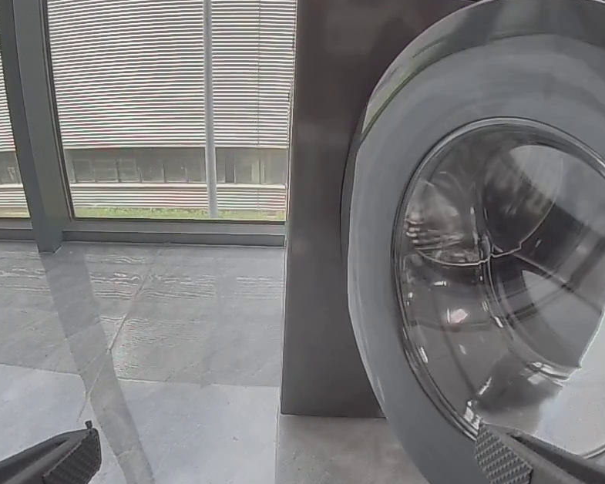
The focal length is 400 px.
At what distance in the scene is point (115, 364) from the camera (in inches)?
32.24

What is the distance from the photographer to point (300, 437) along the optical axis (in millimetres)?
700

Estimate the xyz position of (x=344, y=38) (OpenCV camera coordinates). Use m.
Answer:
(0.049, -0.228, 0.420)

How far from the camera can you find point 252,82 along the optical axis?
45.25 inches

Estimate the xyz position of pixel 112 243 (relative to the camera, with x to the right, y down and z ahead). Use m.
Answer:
(-0.652, 0.007, 1.290)

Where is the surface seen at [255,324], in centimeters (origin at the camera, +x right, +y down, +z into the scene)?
(-11.5, 20.6, 98.0)

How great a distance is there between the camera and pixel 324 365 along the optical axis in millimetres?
656

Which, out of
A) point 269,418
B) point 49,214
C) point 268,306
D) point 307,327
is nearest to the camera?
point 307,327

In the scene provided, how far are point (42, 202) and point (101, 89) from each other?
1.334 ft

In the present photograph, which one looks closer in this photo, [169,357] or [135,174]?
[169,357]

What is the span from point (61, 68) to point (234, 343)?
1007mm

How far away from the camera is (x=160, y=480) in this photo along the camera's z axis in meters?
0.595

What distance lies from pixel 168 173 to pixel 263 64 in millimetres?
472

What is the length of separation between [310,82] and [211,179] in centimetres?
90.5

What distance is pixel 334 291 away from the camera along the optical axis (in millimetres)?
582

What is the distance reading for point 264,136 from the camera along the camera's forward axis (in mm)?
1233

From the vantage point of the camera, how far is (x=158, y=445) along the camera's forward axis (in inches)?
25.78

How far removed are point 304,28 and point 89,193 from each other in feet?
3.794

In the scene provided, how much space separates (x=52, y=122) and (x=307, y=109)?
108.1 centimetres

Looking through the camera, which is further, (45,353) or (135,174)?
(135,174)

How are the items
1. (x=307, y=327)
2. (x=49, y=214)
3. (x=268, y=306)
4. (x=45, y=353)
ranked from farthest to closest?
(x=49, y=214) → (x=268, y=306) → (x=45, y=353) → (x=307, y=327)

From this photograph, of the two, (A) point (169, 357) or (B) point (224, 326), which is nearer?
(A) point (169, 357)

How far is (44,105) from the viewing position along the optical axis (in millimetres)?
1072
